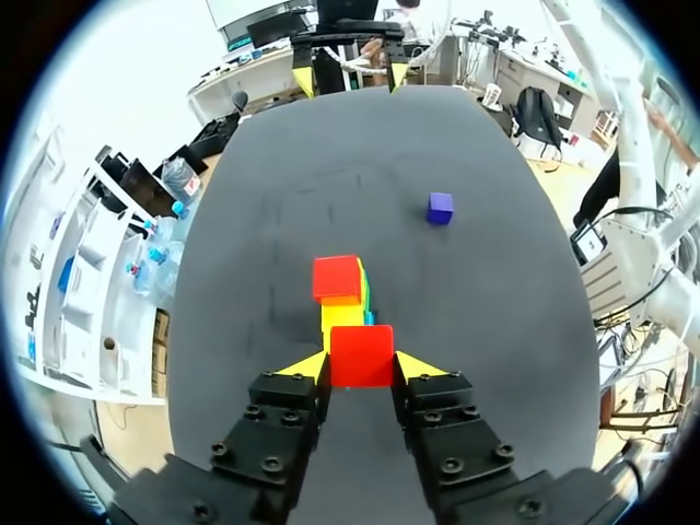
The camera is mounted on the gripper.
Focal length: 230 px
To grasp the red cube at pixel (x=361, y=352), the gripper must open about 3.0 centimeters.
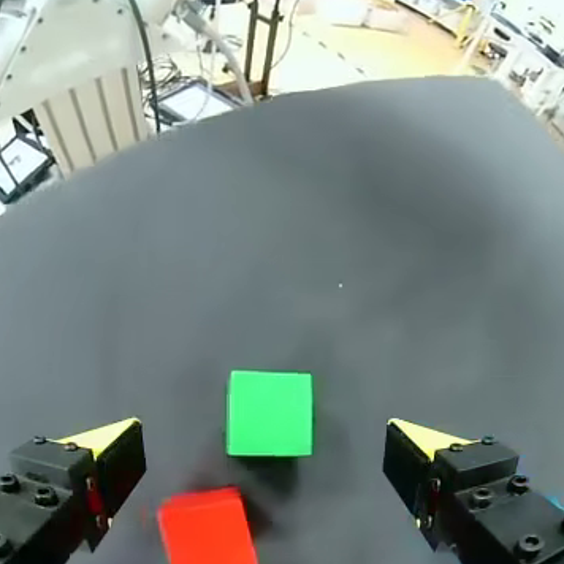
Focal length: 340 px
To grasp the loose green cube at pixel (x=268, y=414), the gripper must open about 3.0 centimeters.
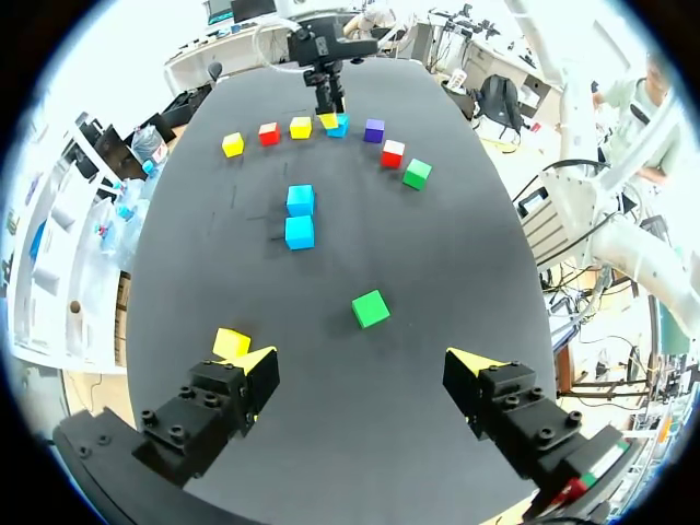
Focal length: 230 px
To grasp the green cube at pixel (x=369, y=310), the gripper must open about 3.5 centimeters.
